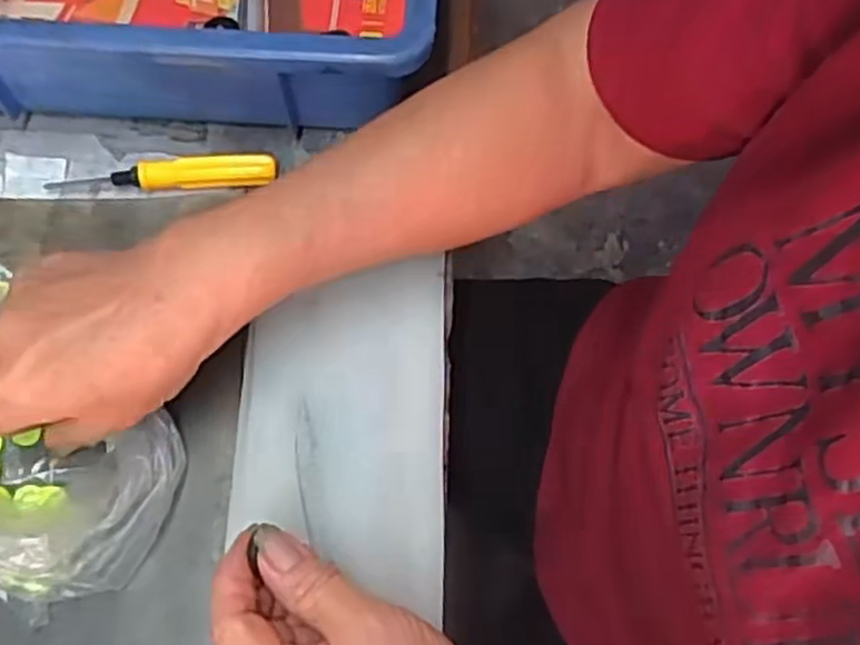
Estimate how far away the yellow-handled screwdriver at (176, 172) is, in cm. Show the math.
Opposite edges: (46, 185), (278, 176)
True size parallel to the image plane ~ 12.1 cm
Apparent size = sqrt((278 - 46)**2 + (185 - 176)**2) = 232 px
Focal length ~ 810 px
Depth = focal length * true size / apparent size = 810 * 12.1 / 232 = 42.2 cm
